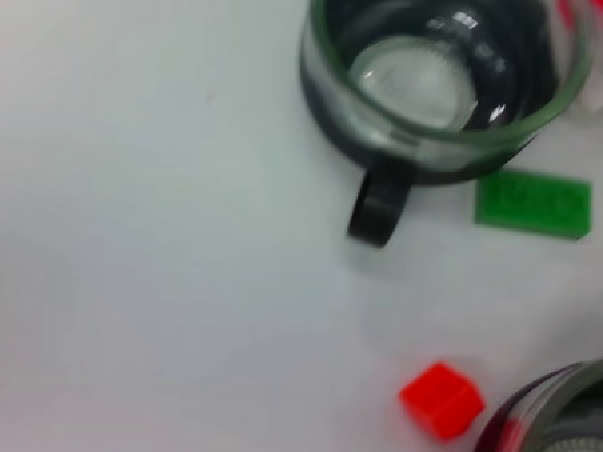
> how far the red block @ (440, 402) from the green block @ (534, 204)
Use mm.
Roughly 69 millimeters.
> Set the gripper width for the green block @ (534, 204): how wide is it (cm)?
Roughly 1.9 centimeters.
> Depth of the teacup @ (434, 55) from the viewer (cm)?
Roughly 26.7 centimeters.
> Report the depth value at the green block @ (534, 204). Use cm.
Roughly 25.0 centimeters.
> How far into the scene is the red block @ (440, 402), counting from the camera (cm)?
Roughly 22.4 centimeters.
